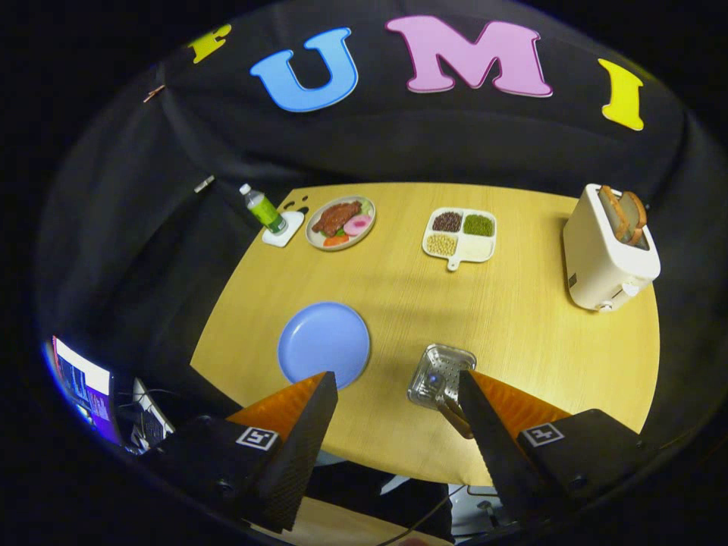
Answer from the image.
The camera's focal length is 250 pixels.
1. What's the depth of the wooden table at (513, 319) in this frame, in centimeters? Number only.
38.0
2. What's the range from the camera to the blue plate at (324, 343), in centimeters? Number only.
48.1
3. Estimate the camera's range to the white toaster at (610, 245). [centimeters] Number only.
21.1
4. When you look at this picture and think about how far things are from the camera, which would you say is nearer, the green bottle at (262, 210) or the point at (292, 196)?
green bottle at (262, 210)
